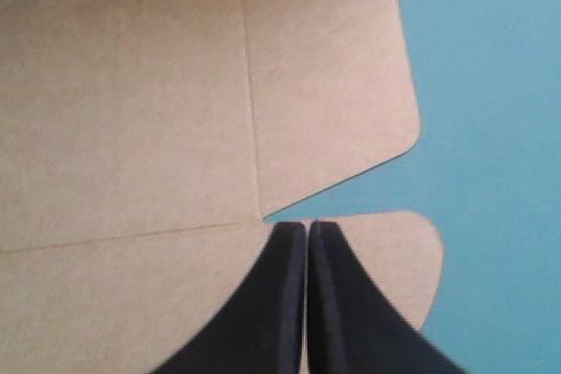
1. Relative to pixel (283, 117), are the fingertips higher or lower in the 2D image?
lower
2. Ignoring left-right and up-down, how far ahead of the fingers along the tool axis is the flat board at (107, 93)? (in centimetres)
18.8 centimetres
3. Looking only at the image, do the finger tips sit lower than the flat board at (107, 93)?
yes
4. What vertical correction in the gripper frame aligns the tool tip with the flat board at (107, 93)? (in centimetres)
down by 2.6 centimetres
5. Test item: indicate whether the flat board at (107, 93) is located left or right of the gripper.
left
